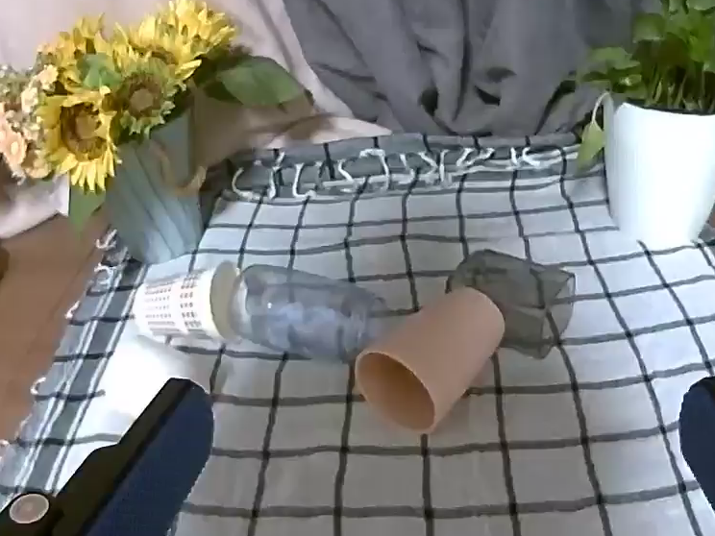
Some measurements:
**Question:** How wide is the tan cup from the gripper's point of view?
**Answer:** About 0.07 meters

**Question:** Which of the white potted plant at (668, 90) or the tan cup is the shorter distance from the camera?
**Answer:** The tan cup

